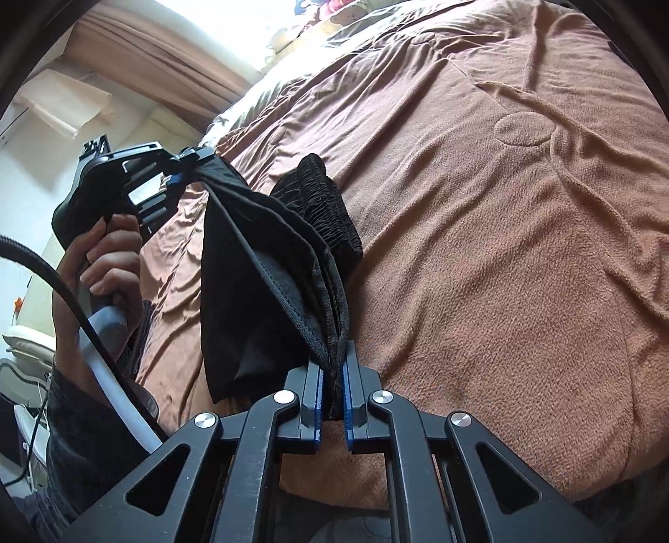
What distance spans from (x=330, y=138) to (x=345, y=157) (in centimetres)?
10.6

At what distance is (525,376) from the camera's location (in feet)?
0.313

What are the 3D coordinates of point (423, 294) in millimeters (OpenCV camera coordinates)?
(58, 7, 155)

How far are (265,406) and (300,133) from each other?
0.555 meters

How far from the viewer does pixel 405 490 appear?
0.042m

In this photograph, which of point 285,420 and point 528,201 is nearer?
point 285,420

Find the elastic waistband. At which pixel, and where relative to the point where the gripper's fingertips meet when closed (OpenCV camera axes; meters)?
[322, 209], offset (-0.008, -0.099, 0.084)

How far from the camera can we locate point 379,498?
112 mm

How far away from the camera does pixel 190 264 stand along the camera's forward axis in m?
0.595

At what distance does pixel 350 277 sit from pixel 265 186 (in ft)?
1.100

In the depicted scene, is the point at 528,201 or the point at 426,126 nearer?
the point at 528,201

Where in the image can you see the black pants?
(268, 267)

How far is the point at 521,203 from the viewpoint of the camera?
134 millimetres

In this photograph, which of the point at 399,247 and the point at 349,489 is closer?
the point at 349,489

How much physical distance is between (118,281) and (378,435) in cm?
22.4

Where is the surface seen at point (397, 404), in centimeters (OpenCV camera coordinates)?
(2.1, 3.8, 7.3)

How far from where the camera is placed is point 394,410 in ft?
0.232

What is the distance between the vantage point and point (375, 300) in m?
0.181

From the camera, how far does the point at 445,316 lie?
5.52 inches
